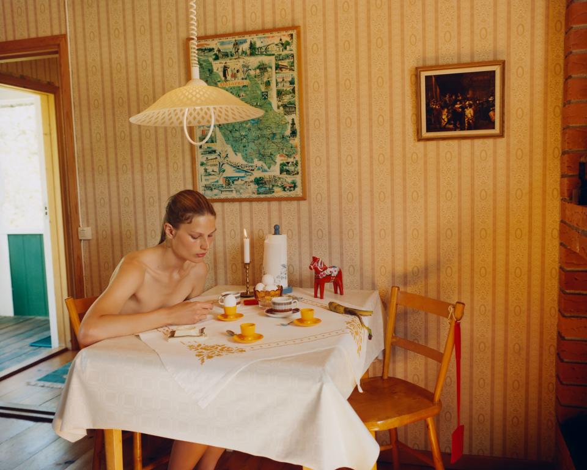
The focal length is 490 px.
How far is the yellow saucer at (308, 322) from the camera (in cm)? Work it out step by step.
Endpoints: (291, 323), (321, 321)
Physical span ~ 10.8 cm
Span in pixels = sqrt((321 - 291)**2 + (323 - 321)**2) = 30 px
Depth = focal length * physical span / span in pixels = 490 * 10.8 / 30 = 176.4 cm
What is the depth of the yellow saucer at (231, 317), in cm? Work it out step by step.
Endpoints: (216, 317), (243, 316)
Physical span ~ 10.6 cm
Span in pixels = sqrt((243 - 216)**2 + (317 - 316)**2) = 27 px
Depth = focal length * physical span / span in pixels = 490 * 10.6 / 27 = 192.4 cm
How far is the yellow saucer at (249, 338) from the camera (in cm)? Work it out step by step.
Endpoints: (231, 338), (262, 338)
Physical span ~ 10.4 cm
Span in pixels = 262 - 231 = 31 px
Depth = focal length * physical span / span in pixels = 490 * 10.4 / 31 = 164.4 cm
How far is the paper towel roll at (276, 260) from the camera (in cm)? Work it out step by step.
Endpoints: (275, 224), (276, 284)
Physical span ~ 28.5 cm
Span in pixels = sqrt((276 - 275)**2 + (284 - 224)**2) = 60 px
Depth = focal length * physical span / span in pixels = 490 * 28.5 / 60 = 232.8 cm
